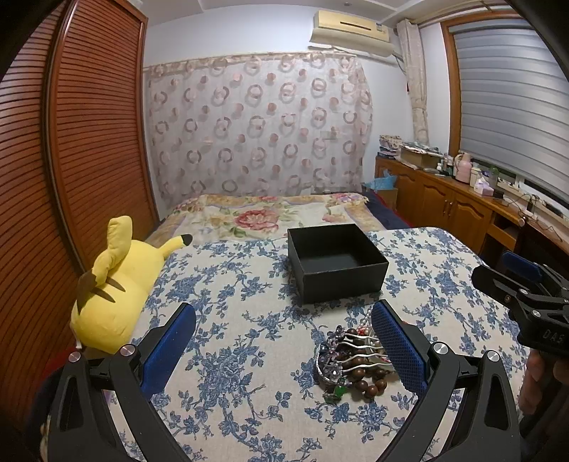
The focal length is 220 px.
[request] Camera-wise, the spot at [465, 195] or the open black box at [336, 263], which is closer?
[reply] open black box at [336, 263]
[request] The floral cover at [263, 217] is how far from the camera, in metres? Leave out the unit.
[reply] 1.28
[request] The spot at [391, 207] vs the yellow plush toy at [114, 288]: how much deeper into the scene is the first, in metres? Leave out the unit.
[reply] 1.45
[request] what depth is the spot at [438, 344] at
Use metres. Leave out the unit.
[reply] 0.06
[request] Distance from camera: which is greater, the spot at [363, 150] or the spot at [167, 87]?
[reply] spot at [363, 150]
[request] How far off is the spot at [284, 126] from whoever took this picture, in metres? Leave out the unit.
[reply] 1.92
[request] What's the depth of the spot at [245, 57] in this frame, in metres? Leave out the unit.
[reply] 1.52
